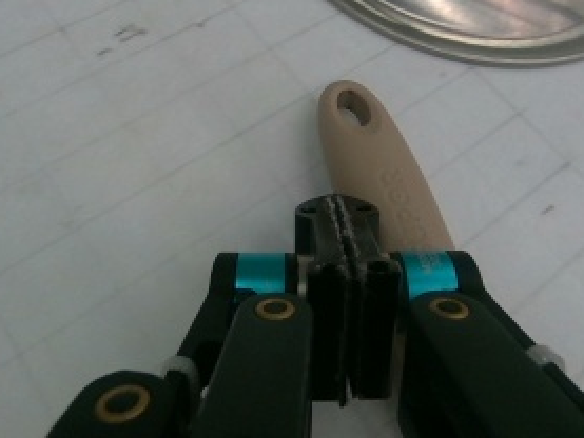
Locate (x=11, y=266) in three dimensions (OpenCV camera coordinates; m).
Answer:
(-0.065, 0.011, 0.105)

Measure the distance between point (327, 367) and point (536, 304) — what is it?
0.067 m

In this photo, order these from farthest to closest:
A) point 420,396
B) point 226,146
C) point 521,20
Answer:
point 521,20 → point 226,146 → point 420,396

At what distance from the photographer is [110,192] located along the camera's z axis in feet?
0.373

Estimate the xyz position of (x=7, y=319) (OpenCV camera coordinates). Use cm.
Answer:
(-6.3, 2.2, 10.0)

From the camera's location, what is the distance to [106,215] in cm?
11.1

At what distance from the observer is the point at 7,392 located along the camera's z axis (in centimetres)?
9.5

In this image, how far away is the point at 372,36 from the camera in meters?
0.140

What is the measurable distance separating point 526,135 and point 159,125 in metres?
0.103

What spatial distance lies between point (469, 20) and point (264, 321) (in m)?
0.123

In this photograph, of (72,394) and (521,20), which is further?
(521,20)

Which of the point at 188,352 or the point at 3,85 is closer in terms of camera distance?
the point at 188,352

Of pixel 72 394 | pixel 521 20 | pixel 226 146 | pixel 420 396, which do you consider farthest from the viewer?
pixel 521 20

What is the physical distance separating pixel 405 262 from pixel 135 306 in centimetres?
6.3

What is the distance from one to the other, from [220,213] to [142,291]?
0.026 m

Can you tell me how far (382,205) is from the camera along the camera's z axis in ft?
0.304

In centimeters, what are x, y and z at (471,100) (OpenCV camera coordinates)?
(5.2, -3.5, 13.5)

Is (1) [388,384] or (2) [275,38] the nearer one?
(1) [388,384]

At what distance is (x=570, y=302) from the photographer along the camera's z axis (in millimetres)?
114

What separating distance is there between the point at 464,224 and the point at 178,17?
0.102 meters

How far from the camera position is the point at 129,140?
0.393 feet

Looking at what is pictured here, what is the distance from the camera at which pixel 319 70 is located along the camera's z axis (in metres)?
0.134

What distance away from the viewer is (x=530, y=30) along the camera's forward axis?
142 mm
